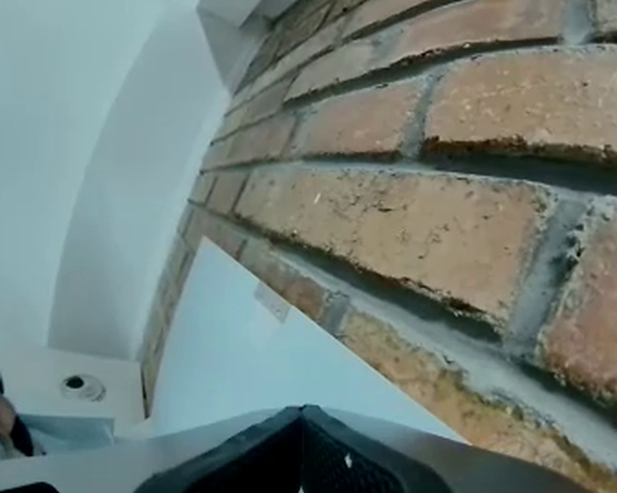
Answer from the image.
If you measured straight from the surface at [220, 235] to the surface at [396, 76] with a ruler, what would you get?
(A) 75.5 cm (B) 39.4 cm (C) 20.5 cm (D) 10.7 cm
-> C
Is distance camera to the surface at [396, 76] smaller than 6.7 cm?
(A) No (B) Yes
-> A
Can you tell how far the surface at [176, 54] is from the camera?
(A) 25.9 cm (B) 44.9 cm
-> B
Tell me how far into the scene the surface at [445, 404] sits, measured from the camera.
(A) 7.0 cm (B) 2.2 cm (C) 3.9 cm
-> A
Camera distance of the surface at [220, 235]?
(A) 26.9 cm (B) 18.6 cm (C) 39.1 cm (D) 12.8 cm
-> A
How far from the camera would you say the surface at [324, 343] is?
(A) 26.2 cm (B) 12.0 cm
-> B
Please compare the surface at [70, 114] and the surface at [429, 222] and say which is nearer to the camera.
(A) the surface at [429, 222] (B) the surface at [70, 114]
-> A
